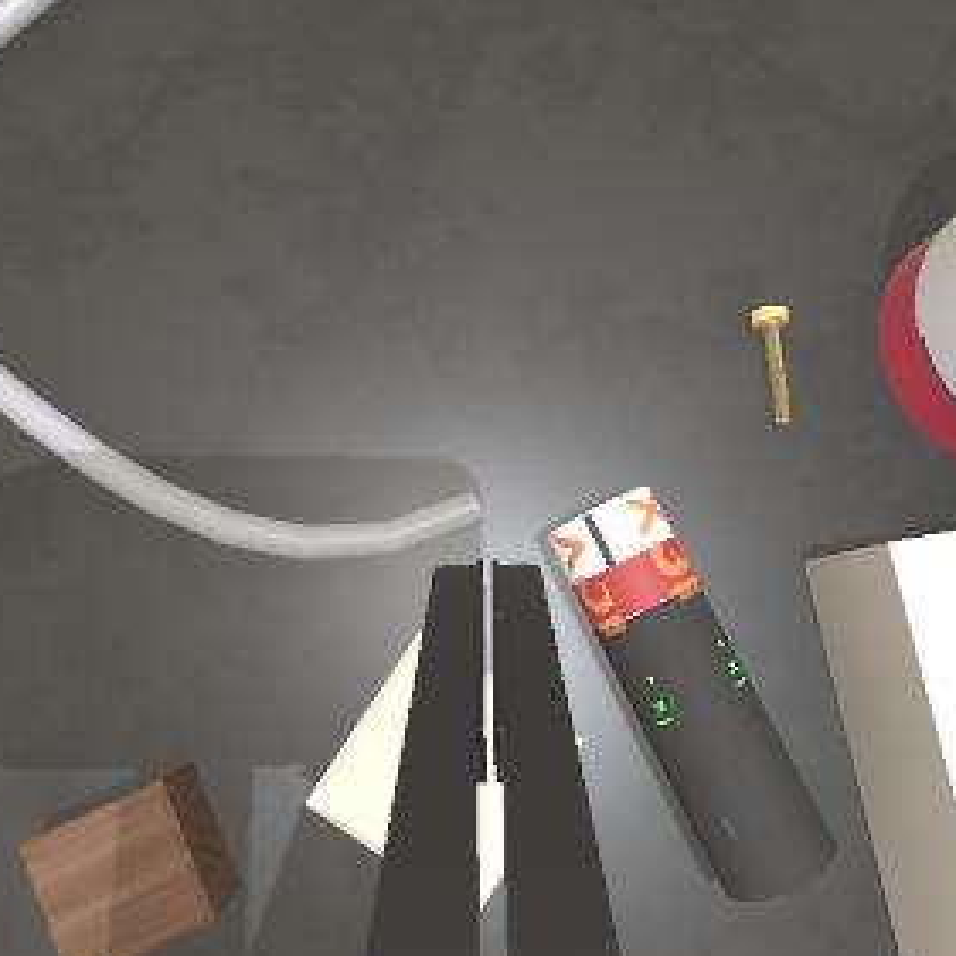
Along the gripper's pointing direction, the battery lies ahead of the fingertips by 1.6 centimetres.
Along the gripper's pointing direction, the bolt lies ahead of the fingertips by 7.4 centimetres.
Along the gripper's pointing direction, point (147,49) lies ahead of the fingertips by 12.3 centimetres.
